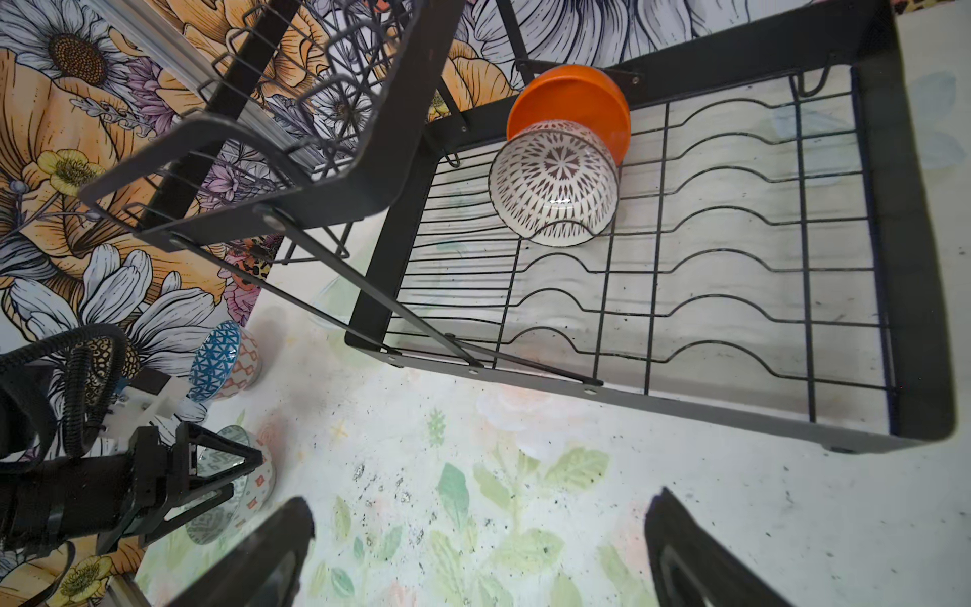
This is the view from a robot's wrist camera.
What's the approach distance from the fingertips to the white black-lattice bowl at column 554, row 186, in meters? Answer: approximately 0.295 m
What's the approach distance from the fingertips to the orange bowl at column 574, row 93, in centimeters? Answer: approximately 27.9 cm
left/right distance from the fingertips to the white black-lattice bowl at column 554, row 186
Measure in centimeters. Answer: 8.2 cm right
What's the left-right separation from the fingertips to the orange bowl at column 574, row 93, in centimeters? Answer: 8.9 cm right
